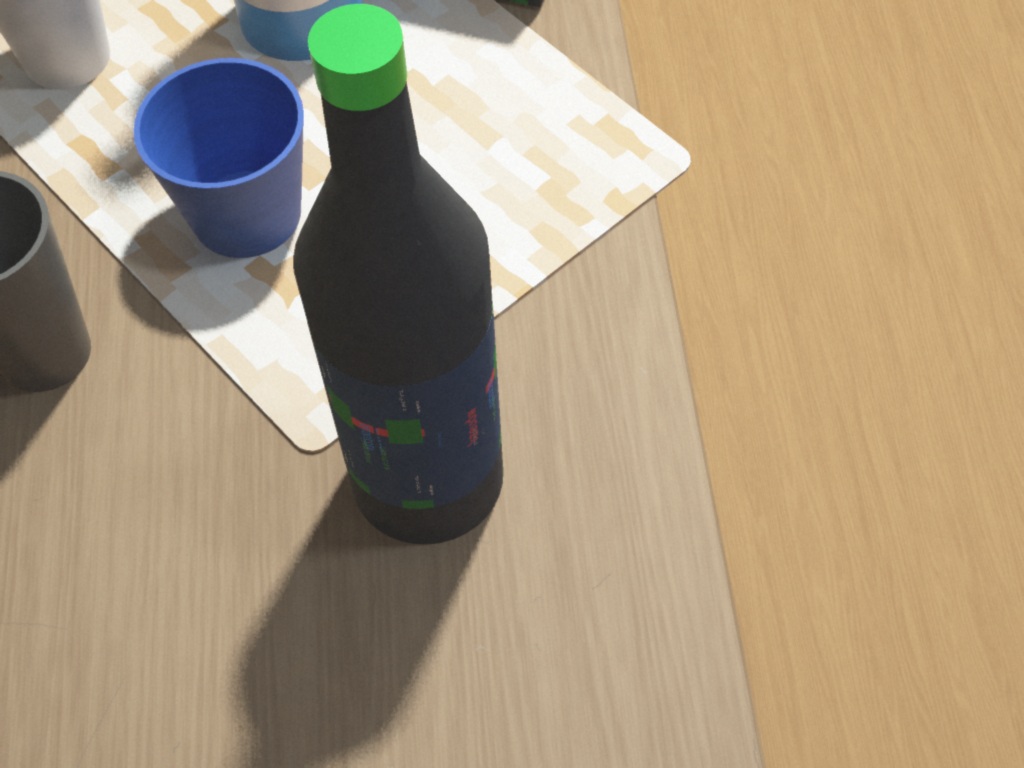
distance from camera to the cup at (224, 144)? 0.780m.
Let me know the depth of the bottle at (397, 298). 0.514m.
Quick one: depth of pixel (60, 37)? 0.799m.
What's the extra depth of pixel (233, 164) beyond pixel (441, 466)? 0.174m.
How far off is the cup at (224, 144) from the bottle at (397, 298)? 0.308m.
